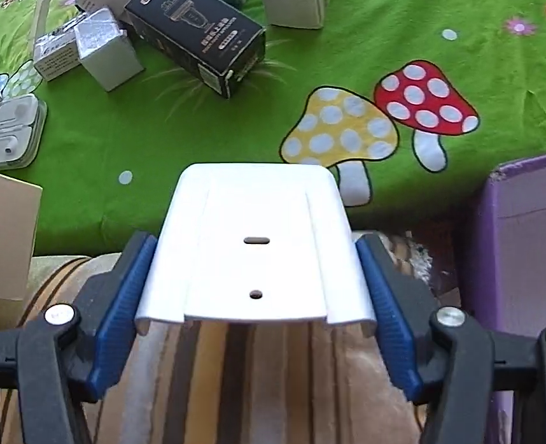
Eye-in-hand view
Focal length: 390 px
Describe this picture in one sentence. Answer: A gripper with blue pads holds a white plate-like part with two small holes above a striped fabric, with a green patterned cloth and several boxes behind it.
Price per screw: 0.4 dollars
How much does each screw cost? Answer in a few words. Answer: 0.4 dollars
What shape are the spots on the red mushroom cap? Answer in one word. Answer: Round
So how far away from us is the black shaver box at (196, 32) in this picture, in m? Leave out the unit. Answer: 0.198
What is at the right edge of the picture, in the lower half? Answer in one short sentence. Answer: It is a purple-edged bin or box.
